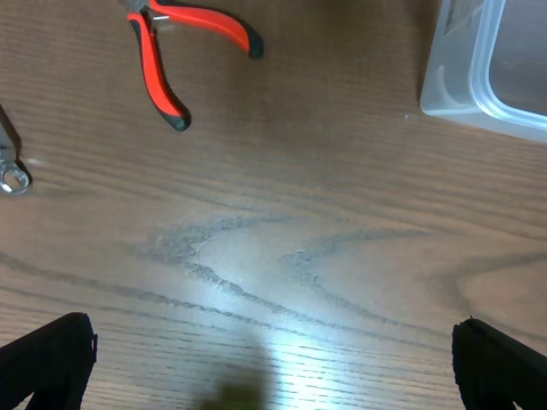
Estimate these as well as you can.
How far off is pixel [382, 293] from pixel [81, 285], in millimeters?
about 225 millimetres

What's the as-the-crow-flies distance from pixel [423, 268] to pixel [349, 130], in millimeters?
about 117 millimetres

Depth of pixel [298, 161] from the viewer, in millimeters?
about 264 millimetres

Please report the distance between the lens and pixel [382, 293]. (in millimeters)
about 278 millimetres

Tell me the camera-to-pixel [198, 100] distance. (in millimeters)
about 257 millimetres

